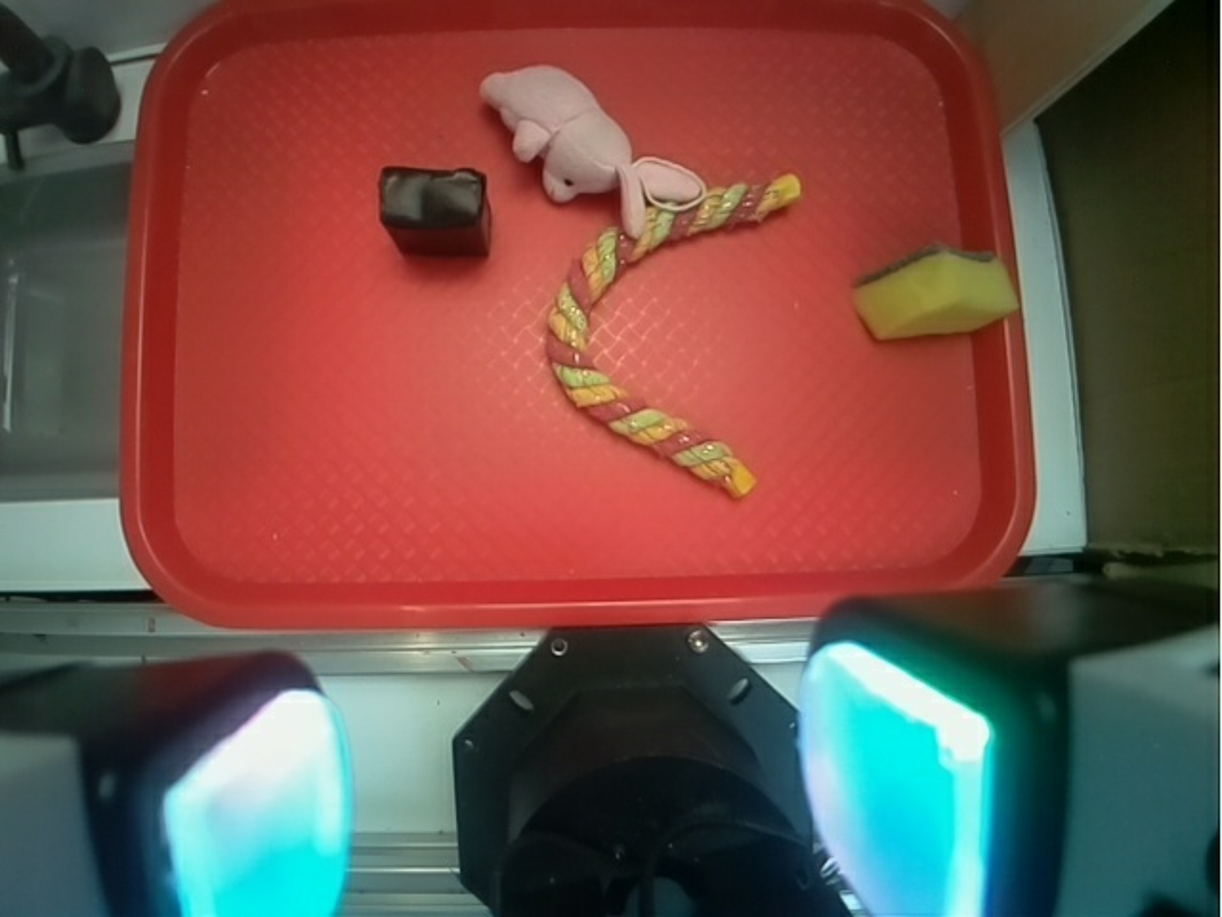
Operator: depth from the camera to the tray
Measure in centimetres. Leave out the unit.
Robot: 28.1
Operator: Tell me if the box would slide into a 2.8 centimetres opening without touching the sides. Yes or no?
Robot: no
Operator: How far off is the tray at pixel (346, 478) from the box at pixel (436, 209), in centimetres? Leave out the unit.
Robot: 12.2
